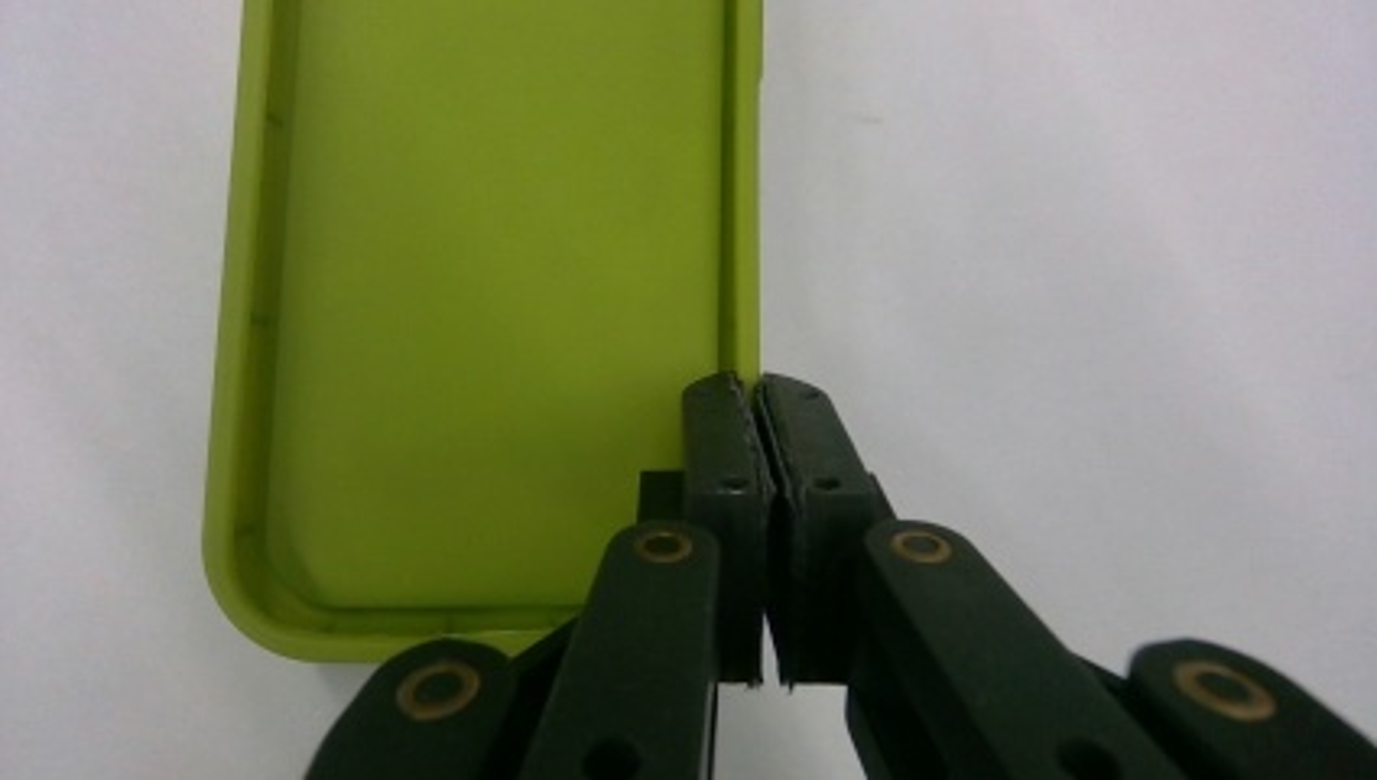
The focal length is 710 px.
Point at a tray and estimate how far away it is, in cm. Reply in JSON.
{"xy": [488, 245], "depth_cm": 9.4}
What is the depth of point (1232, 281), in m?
0.16
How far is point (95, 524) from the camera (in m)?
0.12
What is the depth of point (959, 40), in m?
0.15
